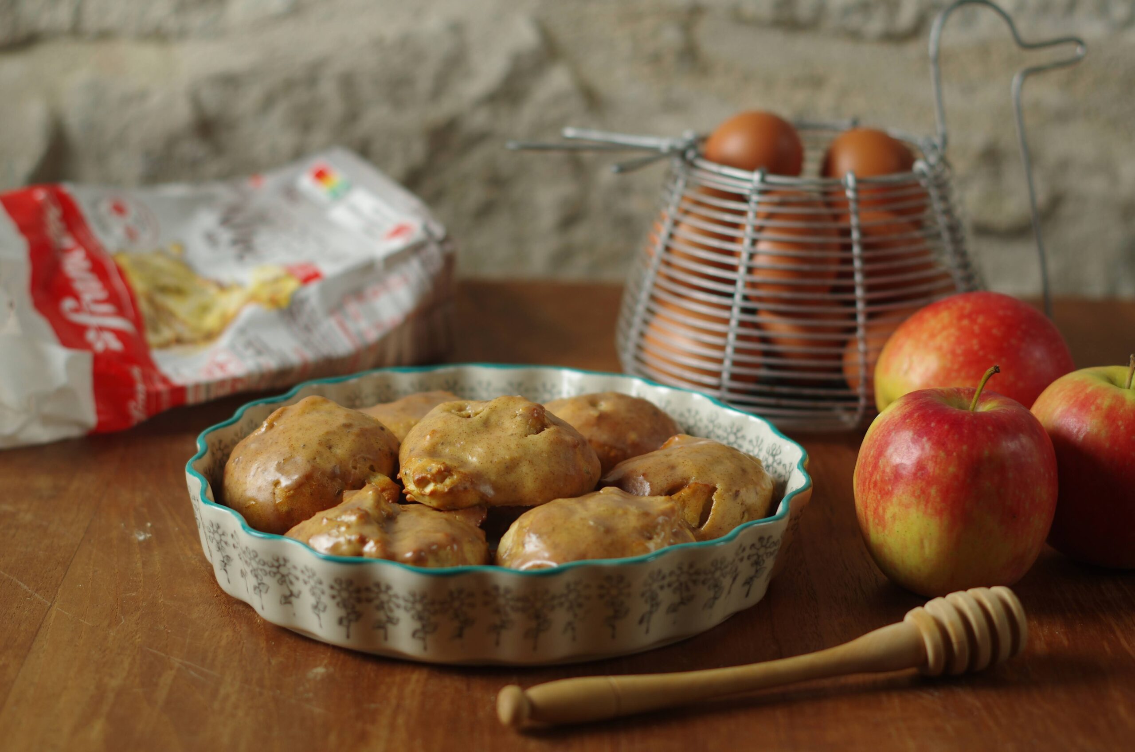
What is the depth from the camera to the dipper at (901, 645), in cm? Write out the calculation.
Opposite edges: (499, 722), (1025, 615)
True span parallel to the image plane ≈ 17.6 cm
Span in the image = sqrt((1025 - 499)^2 + (722 - 615)^2) = 537 px
Focal length ≈ 2360 px
Depth = focal length * true span / span in the image = 2360 * 17.6 / 537 = 77.3 cm
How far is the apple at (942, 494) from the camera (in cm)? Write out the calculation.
Opposite edges: (995, 365), (995, 585)
True span parallel to the image plane ≈ 8.0 cm
Span in the image = 585 - 365 = 220 px
Depth = focal length * true span / span in the image = 2360 * 8.0 / 220 = 85.8 cm
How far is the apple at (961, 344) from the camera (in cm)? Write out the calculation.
Opposite edges: (874, 370), (1074, 362)
True span parallel to the image plane ≈ 8.3 cm
Span in the image = sqrt((1074 - 874)^2 + (370 - 362)^2) = 200 px
Depth = focal length * true span / span in the image = 2360 * 8.3 / 200 = 97.9 cm
